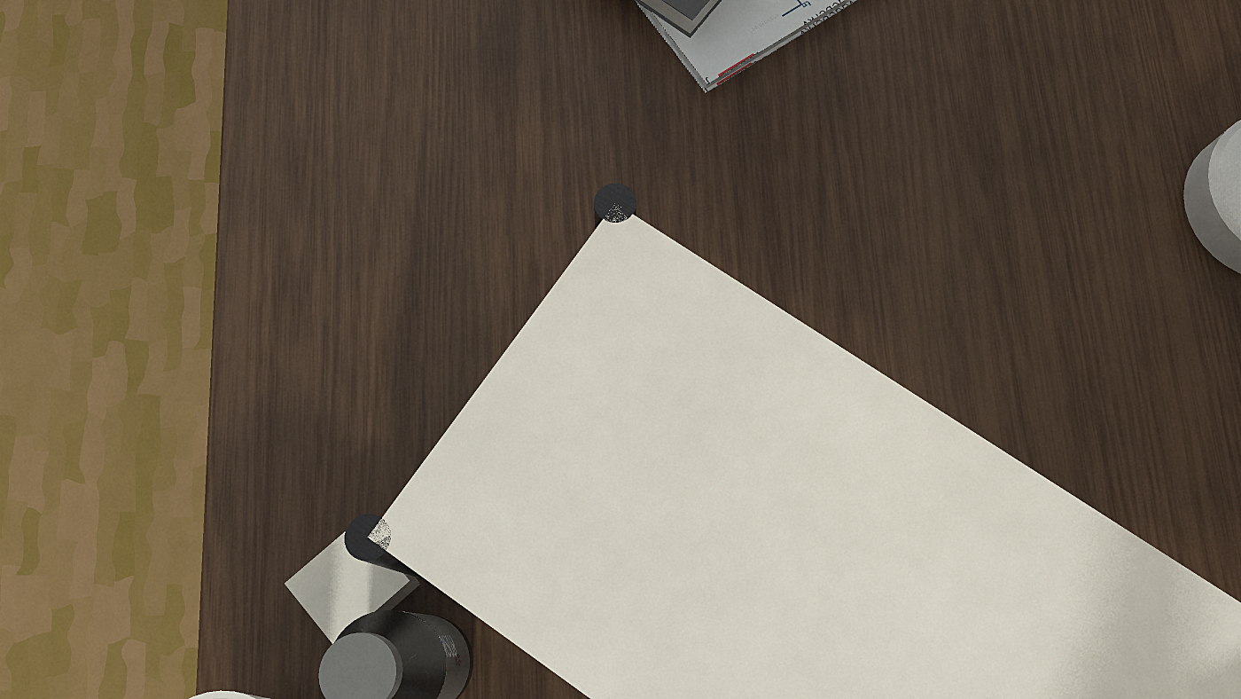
Query: What's the camera depth reading for the block at pixel (346, 588)?
Result: Approx. 53.9 cm
Query: The bottle at pixel (397, 658) further away than point (1120, 133)?
Result: No
Query: Measured from the camera, is point (507, 650) farther than point (942, 547)?
Result: Yes
Query: Does point (823, 544) fall at a range of less than 20 cm from the camera?
Result: No
